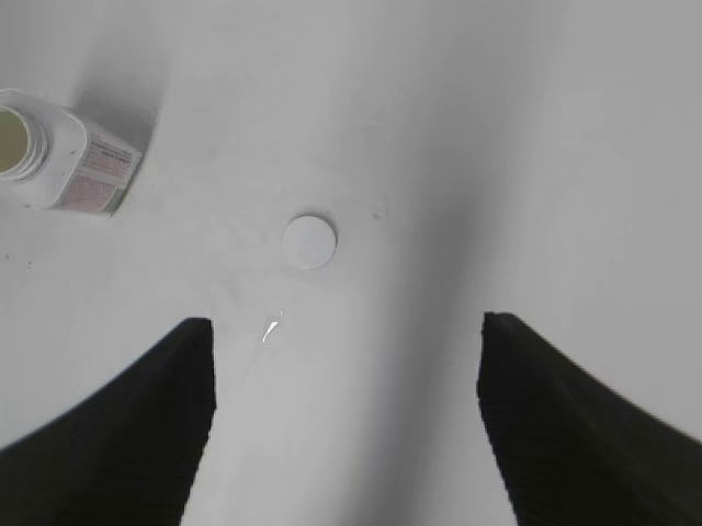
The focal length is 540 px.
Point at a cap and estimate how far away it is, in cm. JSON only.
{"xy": [312, 241], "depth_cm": 39.0}
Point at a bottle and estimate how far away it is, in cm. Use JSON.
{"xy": [66, 158], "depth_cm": 29.4}
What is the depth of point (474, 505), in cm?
39.2
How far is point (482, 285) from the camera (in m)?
0.392
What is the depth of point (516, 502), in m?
0.103
